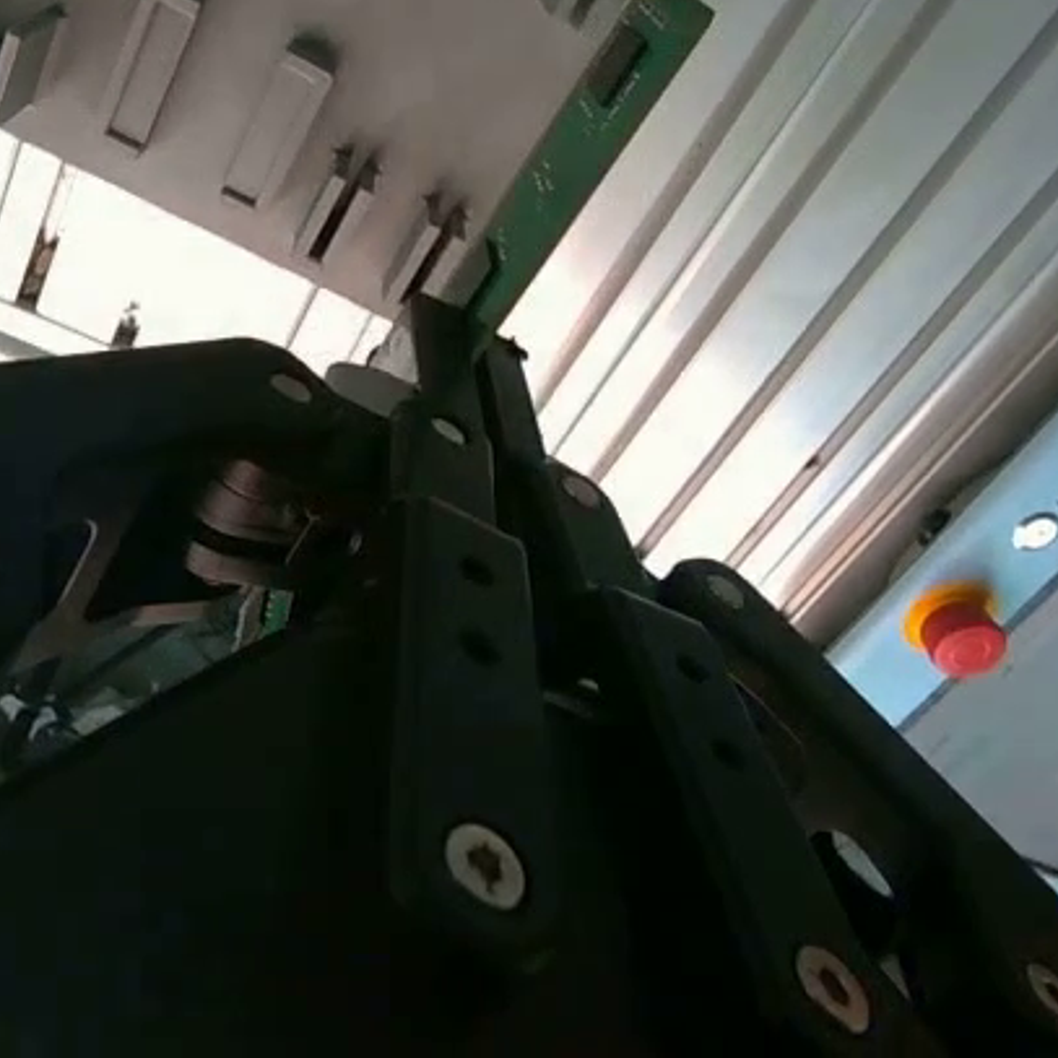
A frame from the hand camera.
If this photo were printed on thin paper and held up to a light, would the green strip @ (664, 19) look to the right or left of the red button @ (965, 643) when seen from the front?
Left
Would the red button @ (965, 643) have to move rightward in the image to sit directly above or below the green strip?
No
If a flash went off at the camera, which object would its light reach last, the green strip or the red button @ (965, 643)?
The red button
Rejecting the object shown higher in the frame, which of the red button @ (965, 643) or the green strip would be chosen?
The red button
